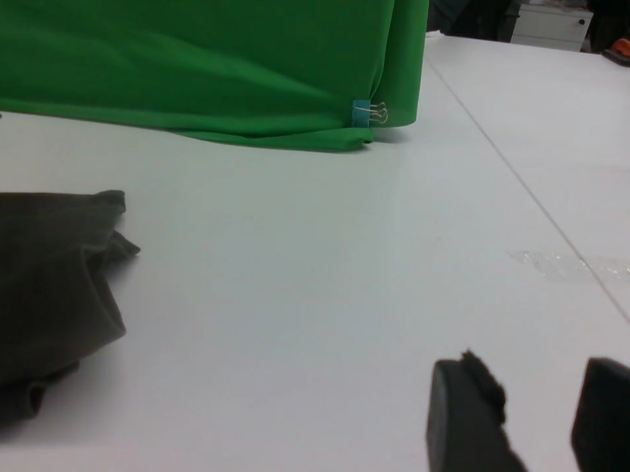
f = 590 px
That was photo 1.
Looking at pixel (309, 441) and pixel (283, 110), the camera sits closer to pixel (309, 441).
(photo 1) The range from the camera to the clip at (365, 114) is 26 inches.
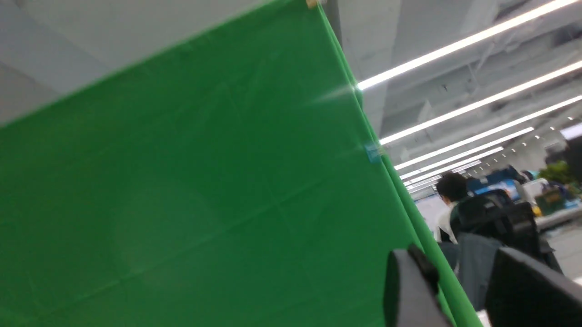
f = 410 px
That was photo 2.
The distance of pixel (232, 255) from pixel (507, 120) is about 205 inches.
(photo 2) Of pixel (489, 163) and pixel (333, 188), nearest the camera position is pixel (333, 188).
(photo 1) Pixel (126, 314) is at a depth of 15 inches.
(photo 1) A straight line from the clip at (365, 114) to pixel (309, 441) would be 17 inches long.
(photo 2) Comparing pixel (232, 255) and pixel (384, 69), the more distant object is pixel (384, 69).
